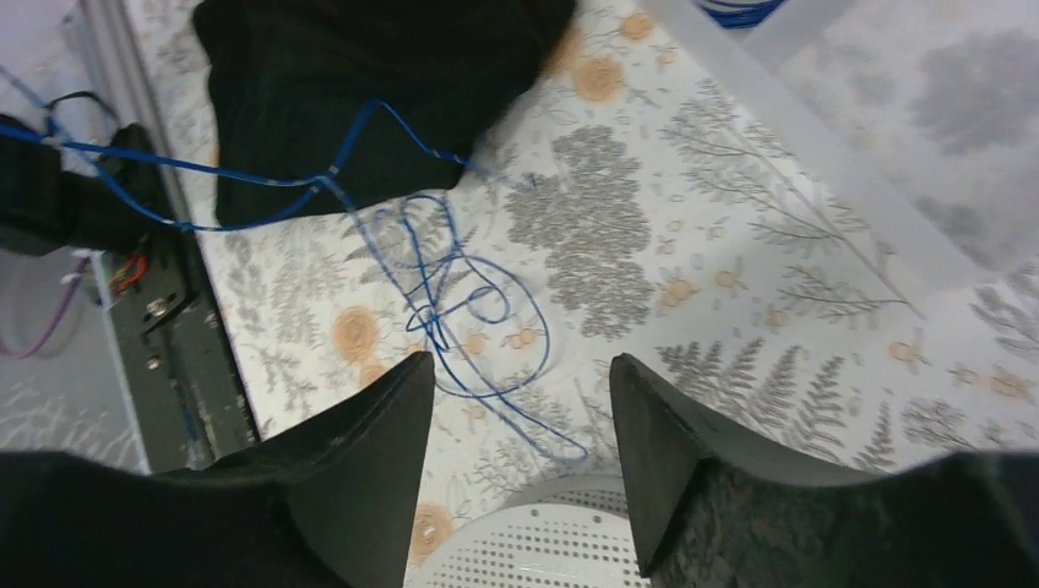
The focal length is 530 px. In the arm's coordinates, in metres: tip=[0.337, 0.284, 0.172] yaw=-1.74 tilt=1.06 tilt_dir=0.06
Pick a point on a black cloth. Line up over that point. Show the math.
Black cloth: pixel (445, 58)
Where the gripper would land: (639, 369)
Gap right in the image: about -0.112 m
Gap up in the image: about 0.204 m
Image right, in the arm's axes = (cos(yaw), sin(yaw)) = (cos(-1.74), sin(-1.74)) = (-0.168, -0.986)
Image up, in the arm's axes = (-sin(yaw), cos(yaw)) = (0.986, -0.168)
Move = gap right * image right + gap up * image up = -0.112 * (-0.168, -0.986) + 0.204 * (0.986, -0.168) = (0.220, 0.076) m
New position = tip + move = (0.337, 0.284) + (0.220, 0.076) = (0.557, 0.360) m
Length of the move = sqrt(0.220^2 + 0.076^2) = 0.233 m
Lined up already (within 0.02 m)? 0.233 >= 0.02, so no
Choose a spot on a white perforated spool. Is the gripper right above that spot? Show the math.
White perforated spool: pixel (536, 545)
Where the gripper would land: (639, 369)
Gap right in the image: about -0.038 m
Gap up in the image: about -0.082 m
Image right, in the arm's axes = (cos(yaw), sin(yaw)) = (cos(-1.74), sin(-1.74)) = (-0.168, -0.986)
Image up, in the arm's axes = (-sin(yaw), cos(yaw)) = (0.986, -0.168)
Move = gap right * image right + gap up * image up = -0.038 * (-0.168, -0.986) + (-0.082) * (0.986, -0.168) = (-0.074, 0.051) m
New position = tip + move = (0.337, 0.284) + (-0.074, 0.051) = (0.263, 0.335) m
Length of the move = sqrt((-0.074)^2 + 0.051^2) = 0.090 m
Lined up (within 0.02 m)? 0.090 >= 0.02, so no
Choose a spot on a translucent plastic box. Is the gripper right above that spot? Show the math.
Translucent plastic box: pixel (888, 85)
Where the gripper would land: (639, 369)
Gap right in the image: about 0.134 m
Gap up in the image: about 0.142 m
Image right, in the arm's axes = (cos(yaw), sin(yaw)) = (cos(-1.74), sin(-1.74)) = (-0.168, -0.986)
Image up, in the arm's axes = (-sin(yaw), cos(yaw)) = (0.986, -0.168)
Move = gap right * image right + gap up * image up = 0.134 * (-0.168, -0.986) + 0.142 * (0.986, -0.168) = (0.117, -0.156) m
New position = tip + move = (0.337, 0.284) + (0.117, -0.156) = (0.454, 0.128) m
Length of the move = sqrt(0.117^2 + (-0.156)^2) = 0.195 m
Lined up (within 0.02 m)? 0.195 >= 0.02, so no
